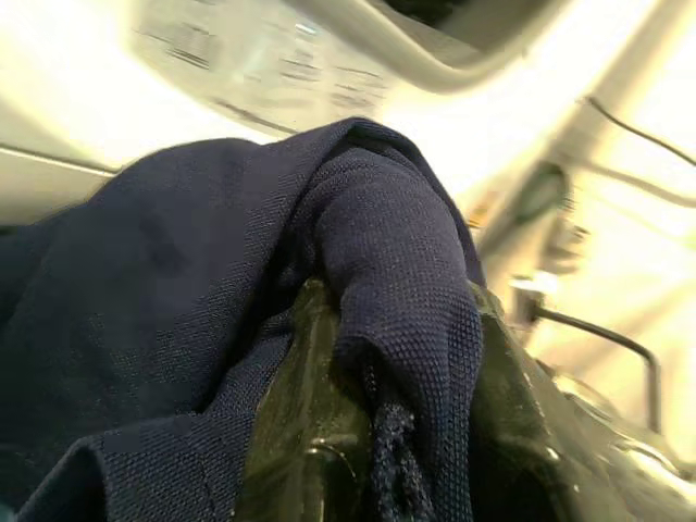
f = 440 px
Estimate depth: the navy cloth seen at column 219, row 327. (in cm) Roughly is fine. 9cm.
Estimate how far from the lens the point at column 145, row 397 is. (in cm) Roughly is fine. 9cm.
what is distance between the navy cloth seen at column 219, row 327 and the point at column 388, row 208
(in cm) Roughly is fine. 5cm.
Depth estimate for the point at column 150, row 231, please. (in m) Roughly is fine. 0.11m.
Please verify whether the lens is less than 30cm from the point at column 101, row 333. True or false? True.
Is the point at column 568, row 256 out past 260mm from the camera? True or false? True.
